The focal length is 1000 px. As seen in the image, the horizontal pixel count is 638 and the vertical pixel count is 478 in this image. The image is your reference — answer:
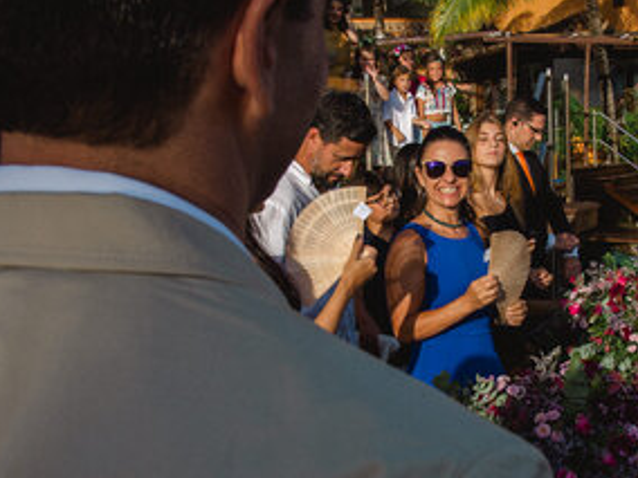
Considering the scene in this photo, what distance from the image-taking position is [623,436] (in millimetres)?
2886

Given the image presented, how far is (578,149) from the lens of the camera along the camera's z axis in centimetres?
2226

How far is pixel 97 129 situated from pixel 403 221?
14.7 feet

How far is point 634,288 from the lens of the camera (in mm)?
4595

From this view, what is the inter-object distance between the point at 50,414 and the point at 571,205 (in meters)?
17.7

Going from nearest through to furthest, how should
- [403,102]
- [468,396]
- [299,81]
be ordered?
[299,81], [468,396], [403,102]

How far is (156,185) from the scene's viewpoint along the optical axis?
33.6 inches

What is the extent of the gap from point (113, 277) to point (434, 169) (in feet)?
13.1

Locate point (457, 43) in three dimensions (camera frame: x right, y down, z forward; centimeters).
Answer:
(324, -457, 2306)

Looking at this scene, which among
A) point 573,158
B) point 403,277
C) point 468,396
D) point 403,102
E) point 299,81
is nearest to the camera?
point 299,81

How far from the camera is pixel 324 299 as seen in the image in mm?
4305

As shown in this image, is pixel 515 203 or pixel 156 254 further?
pixel 515 203

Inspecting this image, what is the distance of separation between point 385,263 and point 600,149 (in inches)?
734

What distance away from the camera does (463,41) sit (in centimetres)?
2216

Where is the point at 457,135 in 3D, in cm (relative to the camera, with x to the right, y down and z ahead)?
(67, -50, 477)

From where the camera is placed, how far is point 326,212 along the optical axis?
14.3 ft

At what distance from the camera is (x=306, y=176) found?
17.5 ft

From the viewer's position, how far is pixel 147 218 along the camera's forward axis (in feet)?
2.57

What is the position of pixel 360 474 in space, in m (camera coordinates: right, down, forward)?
(0.03, 0.15, 0.65)

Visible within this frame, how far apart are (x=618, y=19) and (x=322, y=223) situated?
23707 millimetres

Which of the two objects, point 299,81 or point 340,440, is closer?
point 340,440

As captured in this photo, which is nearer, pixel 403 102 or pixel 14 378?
pixel 14 378

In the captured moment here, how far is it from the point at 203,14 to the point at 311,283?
352 cm
